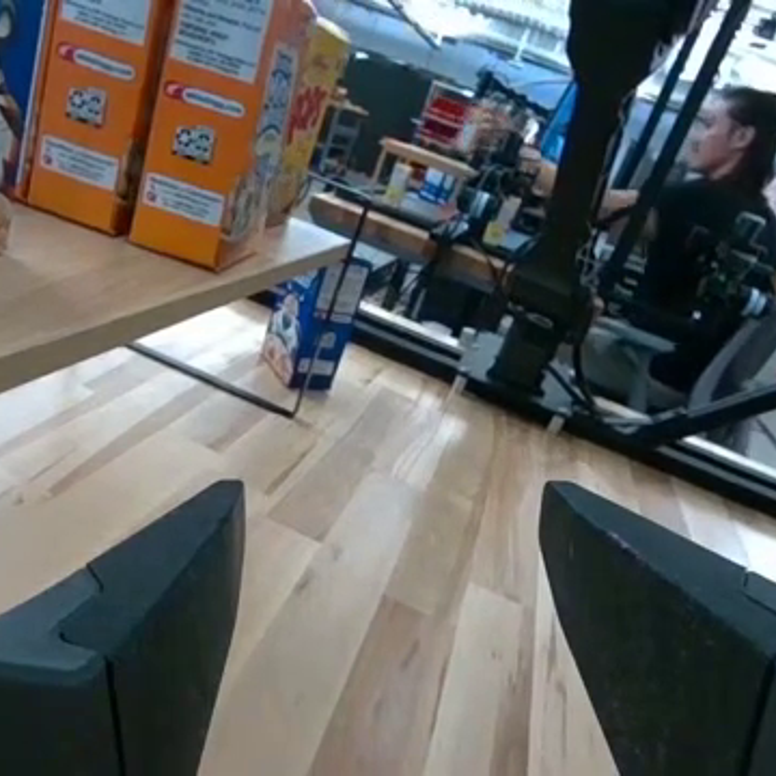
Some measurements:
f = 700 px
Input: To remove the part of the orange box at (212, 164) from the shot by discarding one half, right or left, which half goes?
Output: left
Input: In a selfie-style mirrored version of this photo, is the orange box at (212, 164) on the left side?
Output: no
